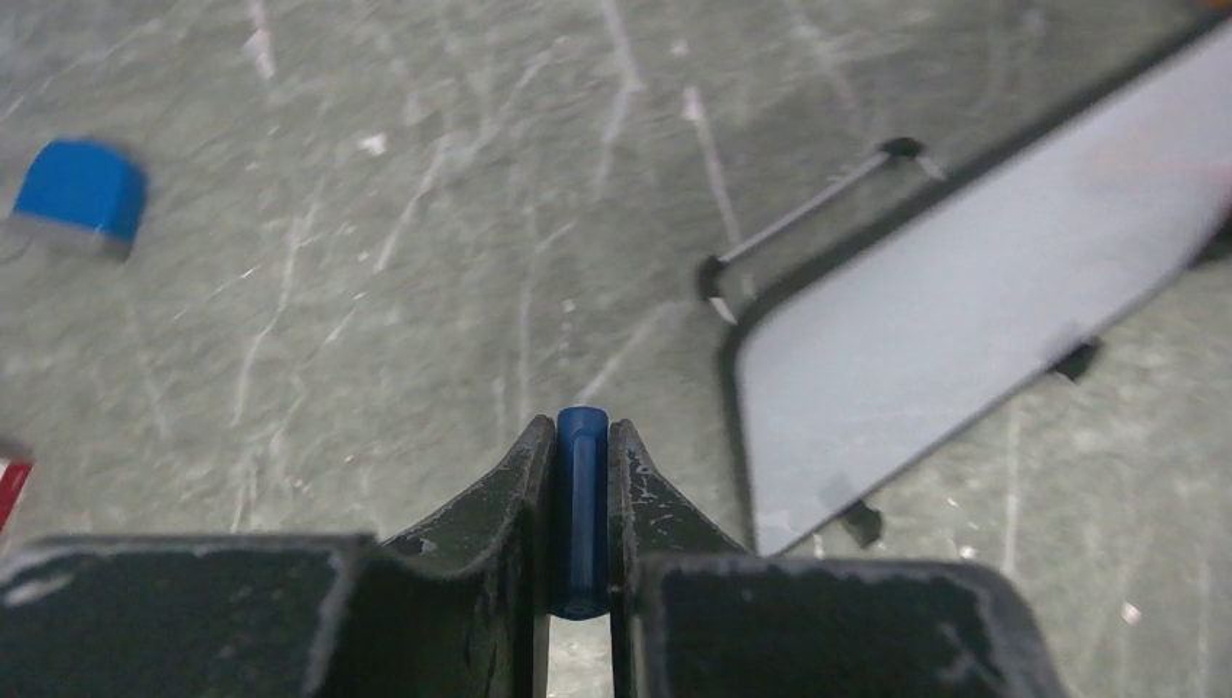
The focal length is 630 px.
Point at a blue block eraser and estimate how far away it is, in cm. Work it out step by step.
Location: (79, 204)
Opposite edges: (68, 247), (95, 141)
Apparent size = sqrt((95 - 68)**2 + (247 - 141)**2) = 109 px
Actual size ~ 5.3 cm
Depth = focal length * actual size / apparent size = 630 * 5.3 / 109 = 30.6 cm
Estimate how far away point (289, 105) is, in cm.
33.2
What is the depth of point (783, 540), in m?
0.302
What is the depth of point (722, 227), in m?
0.353
